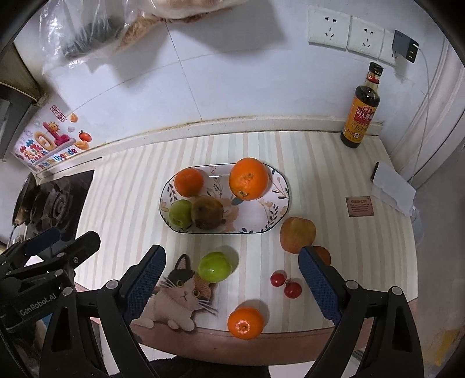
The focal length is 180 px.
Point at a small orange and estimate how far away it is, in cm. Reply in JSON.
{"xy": [188, 180], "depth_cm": 36.2}
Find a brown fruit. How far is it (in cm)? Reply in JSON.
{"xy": [298, 233], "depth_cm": 27.9}
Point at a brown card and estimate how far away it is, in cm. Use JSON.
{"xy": [359, 206], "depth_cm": 33.2}
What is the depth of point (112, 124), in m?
0.435
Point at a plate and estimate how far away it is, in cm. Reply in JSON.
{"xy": [255, 215], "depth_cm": 35.7}
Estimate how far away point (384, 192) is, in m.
0.321
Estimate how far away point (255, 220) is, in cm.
35.2
